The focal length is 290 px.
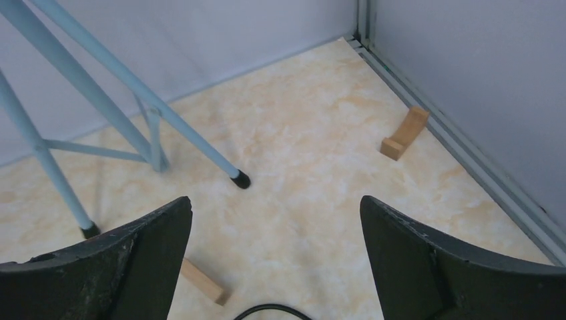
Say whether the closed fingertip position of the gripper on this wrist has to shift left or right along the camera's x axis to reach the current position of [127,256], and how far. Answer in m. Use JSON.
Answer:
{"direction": "left", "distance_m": 0.043}

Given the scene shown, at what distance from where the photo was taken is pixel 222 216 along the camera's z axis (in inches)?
14.74

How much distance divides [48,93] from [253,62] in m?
0.360

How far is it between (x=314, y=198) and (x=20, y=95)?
0.514 meters

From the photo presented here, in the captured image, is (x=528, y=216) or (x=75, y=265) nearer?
(x=75, y=265)

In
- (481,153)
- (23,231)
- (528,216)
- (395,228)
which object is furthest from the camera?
(23,231)

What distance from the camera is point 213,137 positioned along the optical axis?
0.459m

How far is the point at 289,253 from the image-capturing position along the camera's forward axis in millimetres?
331

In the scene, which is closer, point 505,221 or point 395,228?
point 395,228

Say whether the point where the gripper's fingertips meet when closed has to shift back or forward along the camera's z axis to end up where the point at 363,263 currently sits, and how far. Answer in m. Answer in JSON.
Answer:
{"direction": "forward", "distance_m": 0.160}

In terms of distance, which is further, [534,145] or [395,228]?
[534,145]

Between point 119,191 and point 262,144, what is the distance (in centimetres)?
22.7

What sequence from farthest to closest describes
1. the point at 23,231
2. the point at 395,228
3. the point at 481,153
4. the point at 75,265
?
the point at 23,231 > the point at 481,153 > the point at 395,228 > the point at 75,265

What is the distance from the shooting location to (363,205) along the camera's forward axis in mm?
144

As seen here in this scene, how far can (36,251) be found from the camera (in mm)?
397

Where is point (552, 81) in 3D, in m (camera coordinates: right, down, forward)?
(0.257, -0.077, 0.273)

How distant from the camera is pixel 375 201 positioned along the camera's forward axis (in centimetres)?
13.0

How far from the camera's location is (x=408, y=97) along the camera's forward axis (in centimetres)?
44.2

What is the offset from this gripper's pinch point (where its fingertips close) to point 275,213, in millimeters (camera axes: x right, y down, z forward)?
(-5, 44, 215)

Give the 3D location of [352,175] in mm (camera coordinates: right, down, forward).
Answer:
(89, 17, 374)

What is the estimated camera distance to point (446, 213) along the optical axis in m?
0.323

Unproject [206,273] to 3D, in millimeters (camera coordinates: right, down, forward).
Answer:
(-89, 130, 335)

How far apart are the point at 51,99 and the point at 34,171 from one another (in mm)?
128

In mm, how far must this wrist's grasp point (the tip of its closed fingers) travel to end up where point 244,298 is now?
210

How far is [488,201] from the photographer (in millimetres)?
322

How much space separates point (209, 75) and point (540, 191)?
20.76 inches

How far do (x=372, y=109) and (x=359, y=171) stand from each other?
0.114m
